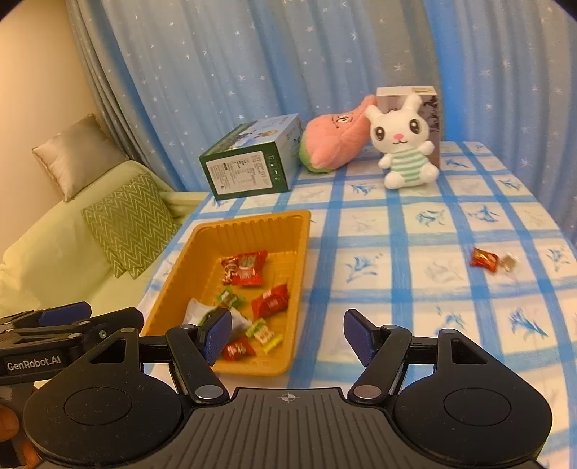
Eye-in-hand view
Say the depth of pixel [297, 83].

About 78.3 centimeters from the camera.

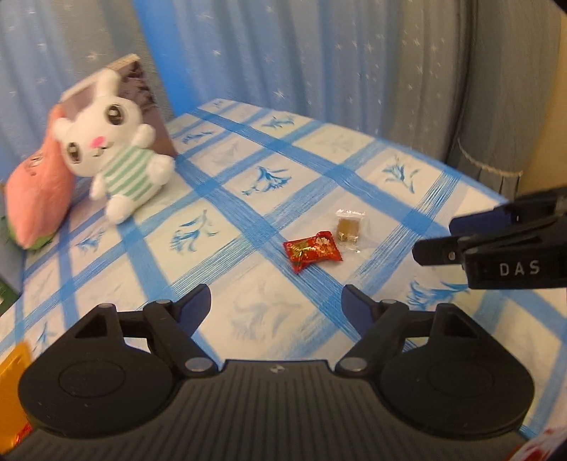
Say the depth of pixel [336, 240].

About 24.7 centimeters from the camera.

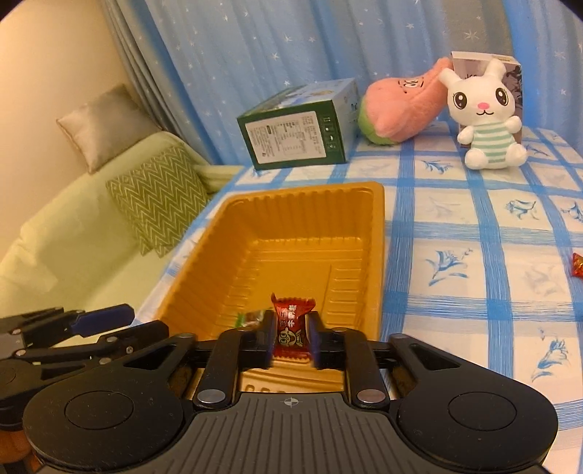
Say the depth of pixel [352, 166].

About 47.7 centimeters from the camera.

